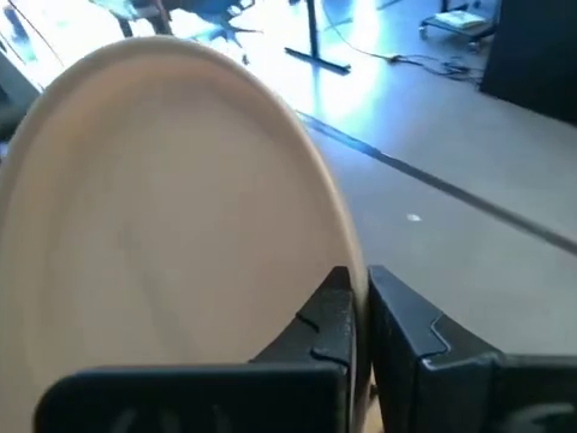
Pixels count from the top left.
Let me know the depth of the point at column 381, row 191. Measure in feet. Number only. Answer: 6.3
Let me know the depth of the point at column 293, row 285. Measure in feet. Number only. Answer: 0.4
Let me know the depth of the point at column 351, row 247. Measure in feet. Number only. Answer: 0.3
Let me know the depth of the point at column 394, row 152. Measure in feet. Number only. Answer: 7.0
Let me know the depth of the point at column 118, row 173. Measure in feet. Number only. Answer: 0.6
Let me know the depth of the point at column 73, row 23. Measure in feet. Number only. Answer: 9.4
